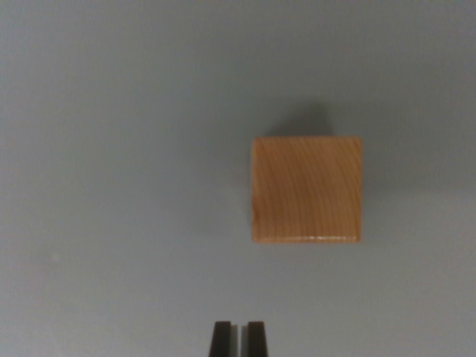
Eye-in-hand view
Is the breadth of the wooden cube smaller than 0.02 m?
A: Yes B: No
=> B
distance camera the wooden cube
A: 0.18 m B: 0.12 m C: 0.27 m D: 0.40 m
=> A
